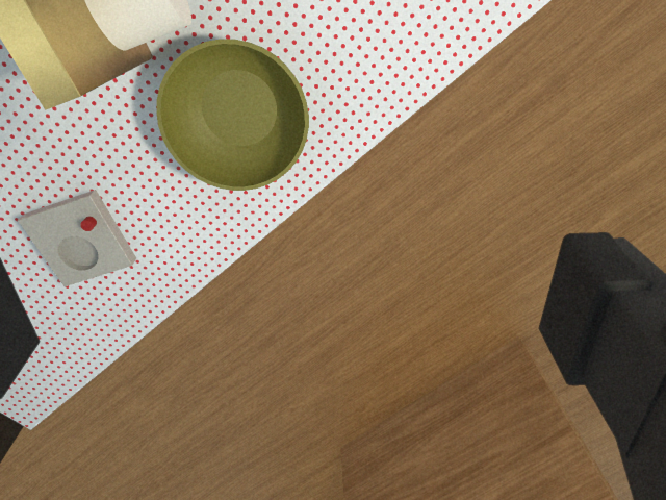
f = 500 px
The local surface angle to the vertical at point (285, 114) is 50 deg.
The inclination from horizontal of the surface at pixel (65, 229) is 0 deg.
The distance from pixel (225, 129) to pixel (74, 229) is 15.2 cm.
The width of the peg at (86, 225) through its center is 1.0 cm.
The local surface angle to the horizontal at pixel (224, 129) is 0 deg.
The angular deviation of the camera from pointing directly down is 29 deg.
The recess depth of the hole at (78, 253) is 0.8 cm.
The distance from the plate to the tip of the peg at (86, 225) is 0.8 cm.
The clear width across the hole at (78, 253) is 3.3 cm.
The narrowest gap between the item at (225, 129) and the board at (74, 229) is 8.9 cm.
